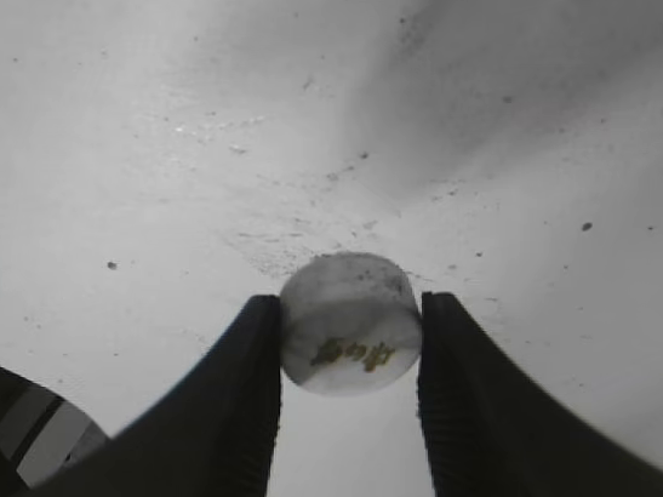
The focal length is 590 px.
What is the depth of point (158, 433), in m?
0.073
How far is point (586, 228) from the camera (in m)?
0.166
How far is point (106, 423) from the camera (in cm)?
22.3
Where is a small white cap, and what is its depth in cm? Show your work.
Pixel: (349, 321)
Edges: (350, 252), (353, 394)
Apparent size = √((353 − 350)² + (394 − 252)²) = 142 px
Physical size ≈ 2.8 cm
Distance from the camera = focal length × physical size / apparent size = 590 × 2.8 / 142 = 11.6 cm
